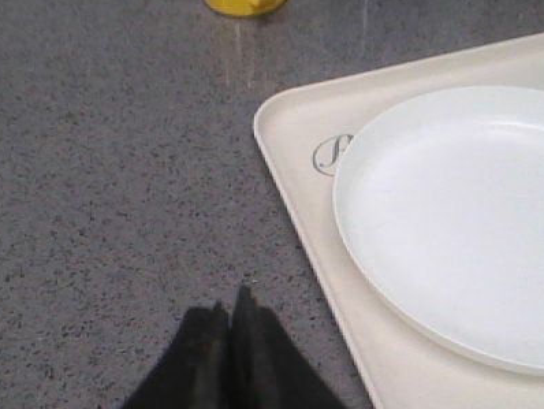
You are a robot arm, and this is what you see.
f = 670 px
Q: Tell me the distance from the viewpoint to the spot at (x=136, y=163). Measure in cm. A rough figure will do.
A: Roughly 40 centimeters
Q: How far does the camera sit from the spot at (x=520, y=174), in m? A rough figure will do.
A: Roughly 0.38 meters
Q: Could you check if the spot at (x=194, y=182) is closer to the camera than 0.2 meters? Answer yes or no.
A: No
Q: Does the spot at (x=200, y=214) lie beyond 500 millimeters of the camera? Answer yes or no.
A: No
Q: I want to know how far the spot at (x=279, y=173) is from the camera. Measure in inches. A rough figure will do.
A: Roughly 15 inches
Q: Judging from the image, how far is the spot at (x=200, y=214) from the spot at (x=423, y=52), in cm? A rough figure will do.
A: Roughly 21 centimeters
